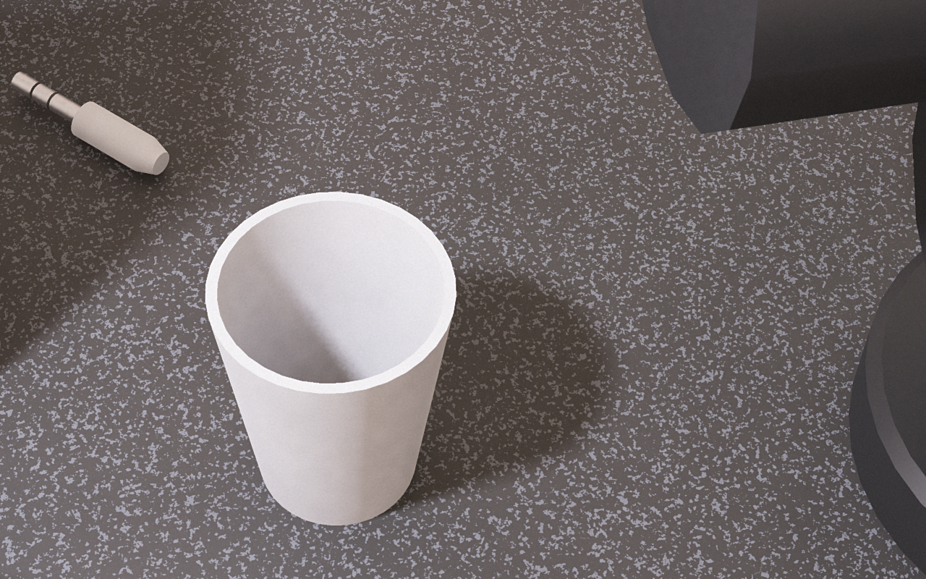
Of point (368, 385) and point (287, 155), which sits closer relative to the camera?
point (368, 385)

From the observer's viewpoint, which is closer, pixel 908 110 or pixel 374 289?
pixel 374 289

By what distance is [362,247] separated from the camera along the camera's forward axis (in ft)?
1.87

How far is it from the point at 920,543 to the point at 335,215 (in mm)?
189

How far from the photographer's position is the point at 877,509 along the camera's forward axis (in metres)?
0.59

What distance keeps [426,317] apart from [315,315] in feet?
0.13

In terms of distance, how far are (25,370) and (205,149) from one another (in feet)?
0.33

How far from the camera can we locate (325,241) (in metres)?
0.57

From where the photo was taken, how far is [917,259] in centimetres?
61.8

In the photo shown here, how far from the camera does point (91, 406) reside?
0.62 metres

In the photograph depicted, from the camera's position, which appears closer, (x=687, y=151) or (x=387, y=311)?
(x=387, y=311)

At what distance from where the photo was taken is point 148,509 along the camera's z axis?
1.958 feet

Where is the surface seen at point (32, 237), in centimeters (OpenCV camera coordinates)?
(-13.7, -1.7, 65.5)

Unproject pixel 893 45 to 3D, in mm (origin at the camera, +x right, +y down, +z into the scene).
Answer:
(92, -52, 439)

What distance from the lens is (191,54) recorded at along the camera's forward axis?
0.70 metres

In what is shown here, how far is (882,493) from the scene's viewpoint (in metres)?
0.59

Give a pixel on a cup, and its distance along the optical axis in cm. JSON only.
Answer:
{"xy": [333, 326], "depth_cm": 59.6}

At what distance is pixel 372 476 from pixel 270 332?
2.03 inches
